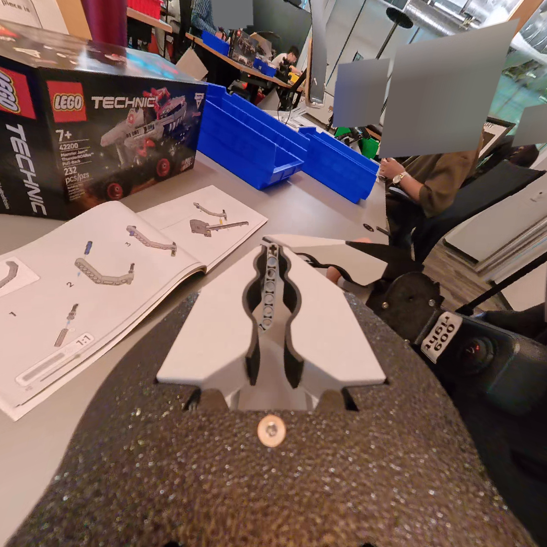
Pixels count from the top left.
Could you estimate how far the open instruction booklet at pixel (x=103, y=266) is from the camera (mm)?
It's roughly 219 millimeters from the lens.
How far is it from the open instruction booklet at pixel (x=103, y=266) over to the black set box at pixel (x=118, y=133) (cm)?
Close to 15.6 centimeters.
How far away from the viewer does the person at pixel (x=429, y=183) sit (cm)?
Looks like 98.9 centimeters.
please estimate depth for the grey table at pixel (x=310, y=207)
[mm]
The depth is 564 millimeters.
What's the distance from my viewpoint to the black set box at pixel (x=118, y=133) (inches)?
The black set box at pixel (x=118, y=133) sits about 10.1 inches away.
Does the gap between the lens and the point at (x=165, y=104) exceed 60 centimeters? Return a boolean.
false
